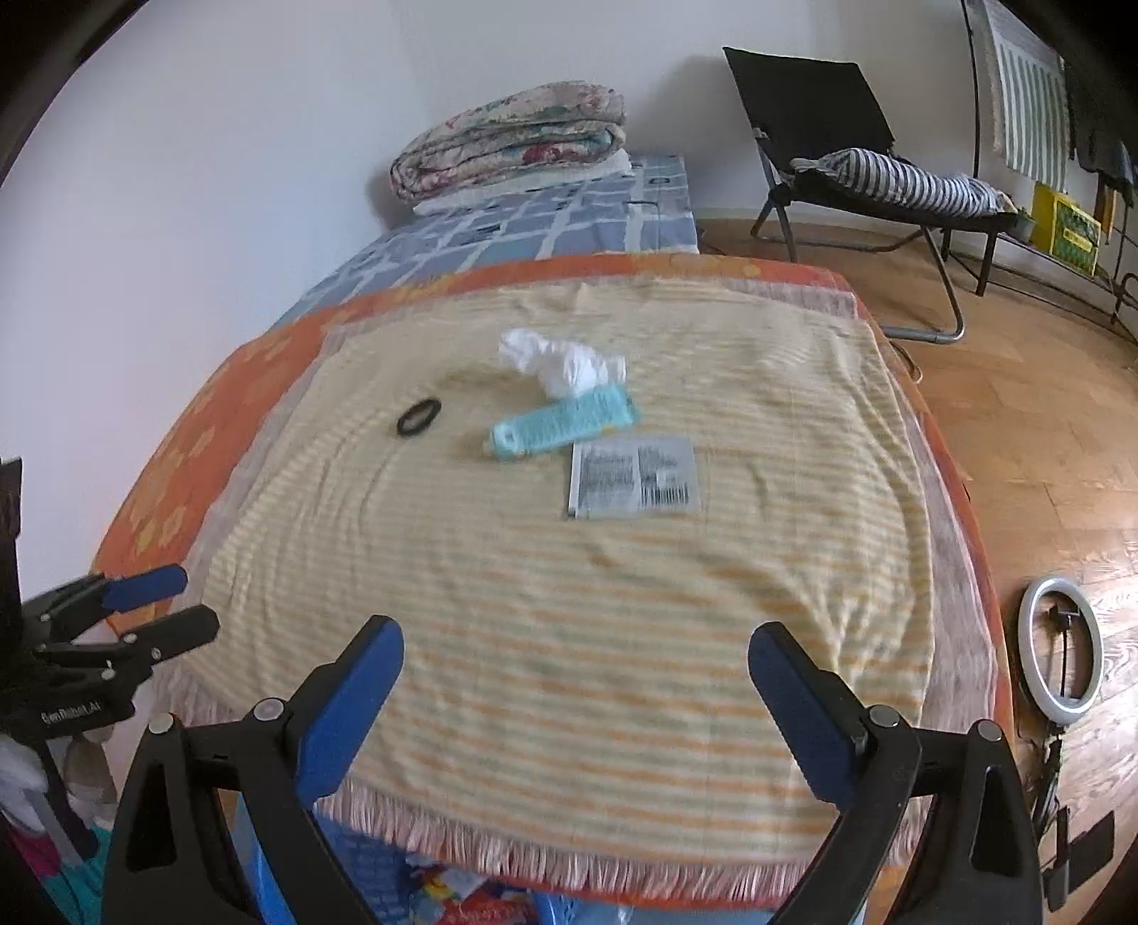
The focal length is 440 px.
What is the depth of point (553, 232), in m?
0.71
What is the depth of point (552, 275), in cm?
51.8
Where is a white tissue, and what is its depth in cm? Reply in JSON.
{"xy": [567, 367], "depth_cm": 30.3}
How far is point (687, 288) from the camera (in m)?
0.40
